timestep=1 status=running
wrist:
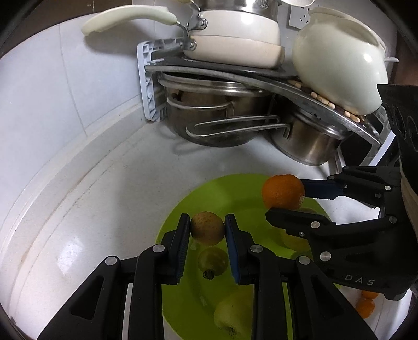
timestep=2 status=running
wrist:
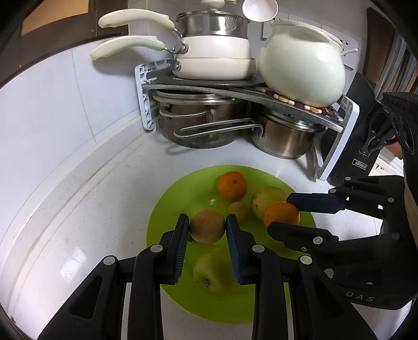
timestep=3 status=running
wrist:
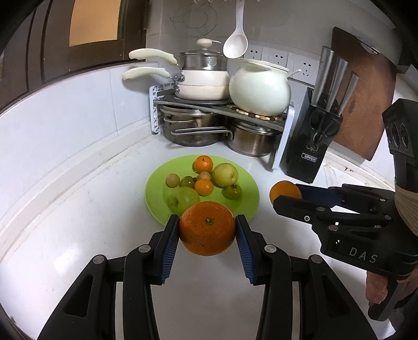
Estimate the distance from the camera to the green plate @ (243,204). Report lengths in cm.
28.8 cm
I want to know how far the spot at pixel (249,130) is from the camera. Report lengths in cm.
38.7 cm
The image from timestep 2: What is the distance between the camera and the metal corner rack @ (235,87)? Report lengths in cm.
23.1 cm
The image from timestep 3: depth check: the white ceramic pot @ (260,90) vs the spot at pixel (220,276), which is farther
the white ceramic pot @ (260,90)
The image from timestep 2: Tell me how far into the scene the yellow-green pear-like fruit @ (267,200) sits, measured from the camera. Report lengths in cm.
17.9 cm
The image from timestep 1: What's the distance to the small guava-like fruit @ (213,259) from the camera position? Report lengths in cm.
12.8 cm
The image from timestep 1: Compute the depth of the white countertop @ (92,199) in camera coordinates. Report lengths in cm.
18.5 cm
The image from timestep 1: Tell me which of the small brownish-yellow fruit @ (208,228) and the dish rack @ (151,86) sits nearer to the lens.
the small brownish-yellow fruit
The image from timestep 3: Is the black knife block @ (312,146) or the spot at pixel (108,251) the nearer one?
the spot at pixel (108,251)
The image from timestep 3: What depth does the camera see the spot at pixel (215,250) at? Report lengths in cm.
10.0 cm
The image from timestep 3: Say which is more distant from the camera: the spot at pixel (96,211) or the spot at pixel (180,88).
the spot at pixel (180,88)
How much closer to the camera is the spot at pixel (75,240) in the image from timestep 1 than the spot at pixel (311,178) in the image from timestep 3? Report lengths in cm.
21.4 cm
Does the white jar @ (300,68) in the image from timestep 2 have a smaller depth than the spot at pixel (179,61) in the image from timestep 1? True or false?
true
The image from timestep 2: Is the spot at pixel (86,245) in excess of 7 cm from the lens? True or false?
true
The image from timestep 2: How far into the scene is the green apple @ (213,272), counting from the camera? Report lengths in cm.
12.0 cm
